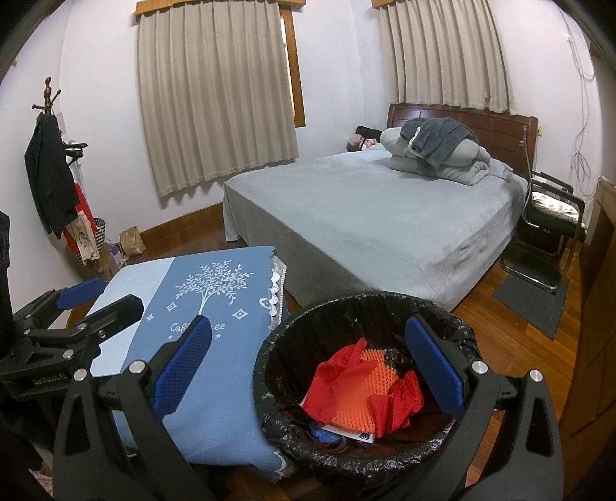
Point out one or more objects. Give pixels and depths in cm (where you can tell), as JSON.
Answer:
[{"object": "blue cloth", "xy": [215, 377], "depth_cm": 32.4}, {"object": "coat stand", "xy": [47, 96]}, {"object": "black bag", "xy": [277, 347], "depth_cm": 36.1}]

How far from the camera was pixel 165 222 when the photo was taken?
2052mm

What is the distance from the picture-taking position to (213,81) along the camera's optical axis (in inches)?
65.54

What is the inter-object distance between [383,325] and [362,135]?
2.876 meters

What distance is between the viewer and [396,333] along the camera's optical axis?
43.1 centimetres

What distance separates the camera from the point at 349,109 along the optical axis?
2.646m

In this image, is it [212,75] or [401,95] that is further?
[401,95]

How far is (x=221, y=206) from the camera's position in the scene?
228.4 cm

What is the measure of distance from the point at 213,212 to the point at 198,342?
2403mm

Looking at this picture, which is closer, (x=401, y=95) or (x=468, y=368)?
(x=468, y=368)

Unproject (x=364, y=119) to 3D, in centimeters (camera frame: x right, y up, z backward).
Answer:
(75.0, 184.5, -281.5)

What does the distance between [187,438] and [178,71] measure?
249.1 cm

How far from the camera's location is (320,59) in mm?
2130

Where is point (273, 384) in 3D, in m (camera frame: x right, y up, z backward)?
(-0.054, -0.196, -0.314)

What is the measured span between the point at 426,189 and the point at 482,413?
4.207 feet

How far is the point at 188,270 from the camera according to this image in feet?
1.986

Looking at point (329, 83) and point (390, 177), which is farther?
point (329, 83)

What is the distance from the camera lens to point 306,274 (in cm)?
93.3
